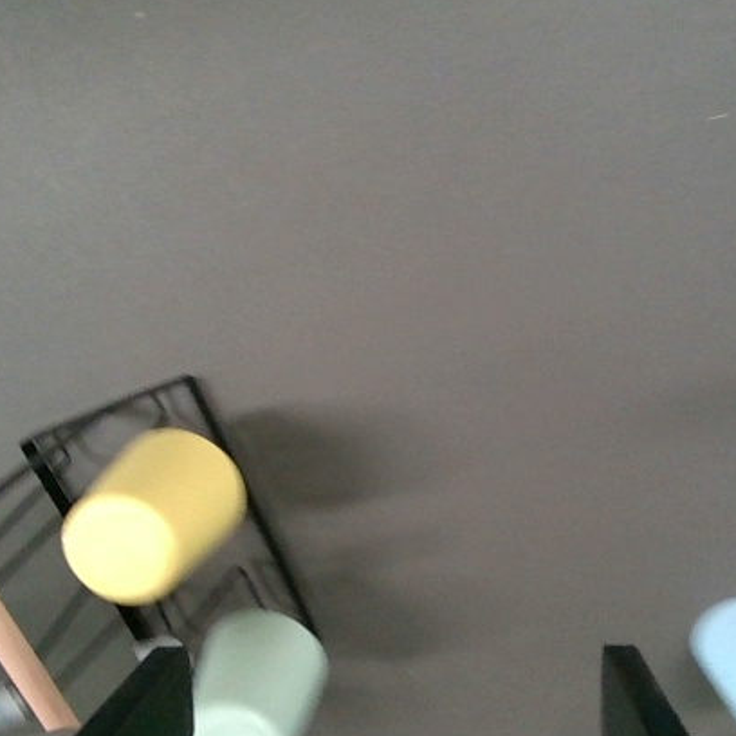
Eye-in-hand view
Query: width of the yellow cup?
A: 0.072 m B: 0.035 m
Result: A
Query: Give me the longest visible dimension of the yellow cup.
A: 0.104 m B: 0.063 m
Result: A
